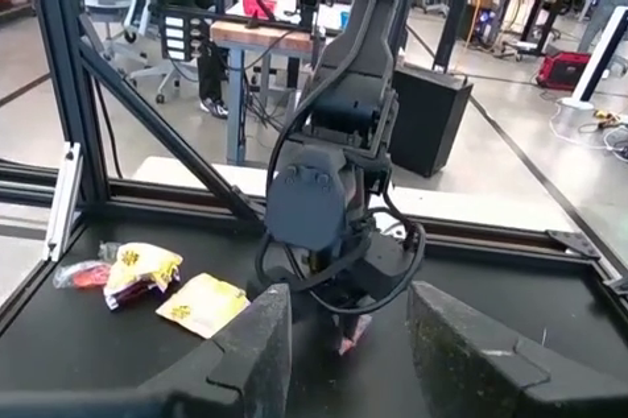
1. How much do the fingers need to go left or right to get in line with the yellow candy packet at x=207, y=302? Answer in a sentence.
The lateral move that lines the hand up with the yellow candy packet at x=207, y=302 is 12.1 centimetres to the left.
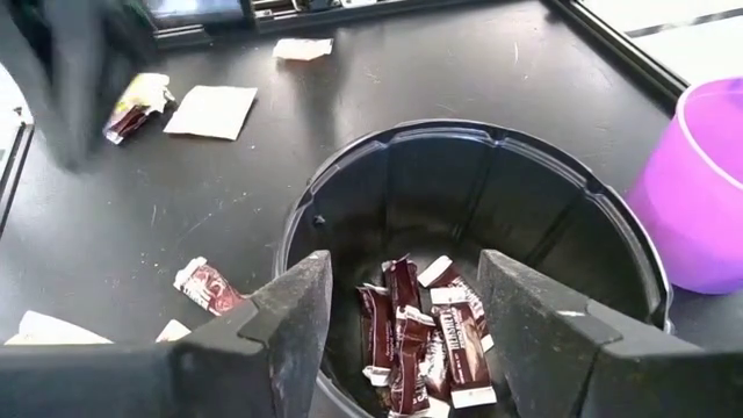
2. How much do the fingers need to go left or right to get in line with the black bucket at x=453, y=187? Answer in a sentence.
The lateral move that lines the hand up with the black bucket at x=453, y=187 is 4.7 centimetres to the right.
